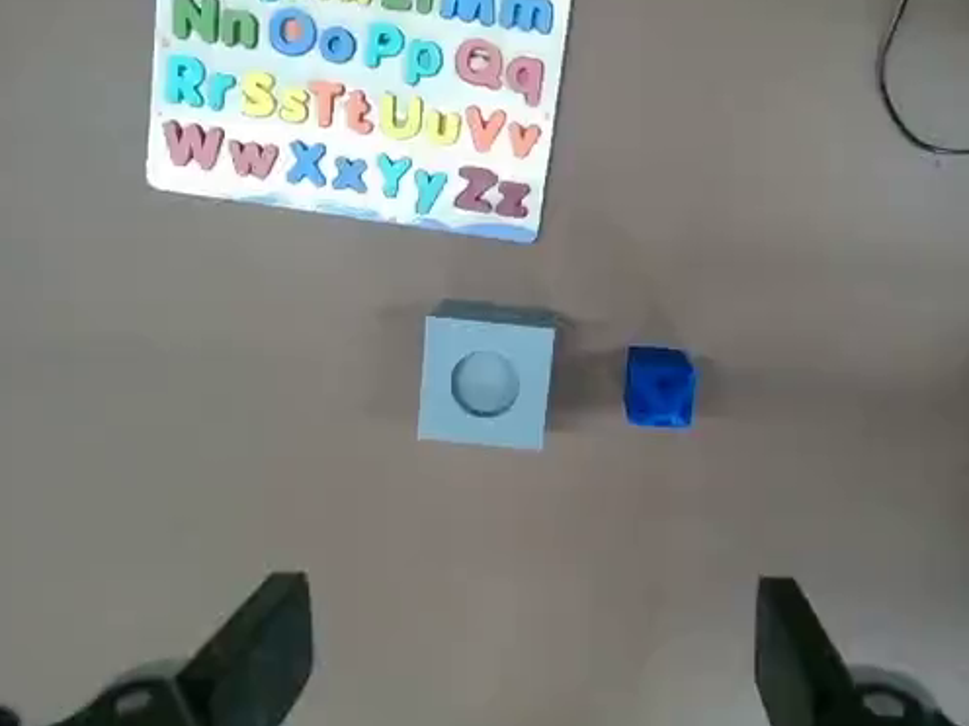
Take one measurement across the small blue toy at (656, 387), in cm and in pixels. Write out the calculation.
Real size ≈ 4.9 cm
Edge pixels: (625, 385), (693, 390)
Size in the image = √((693 - 625)² + (390 - 385)²) = 68 px
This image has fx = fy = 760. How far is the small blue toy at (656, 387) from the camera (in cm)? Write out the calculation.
Depth = focal length × real size / size in the image = 760 × 4.9 / 68 = 54.8 cm
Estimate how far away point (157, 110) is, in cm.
56.4
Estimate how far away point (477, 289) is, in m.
0.60
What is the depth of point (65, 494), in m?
0.63
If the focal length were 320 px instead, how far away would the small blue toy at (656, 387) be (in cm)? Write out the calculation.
Depth = focal length × real size / size in the image = 320 × 4.9 / 68 = 23.1 cm
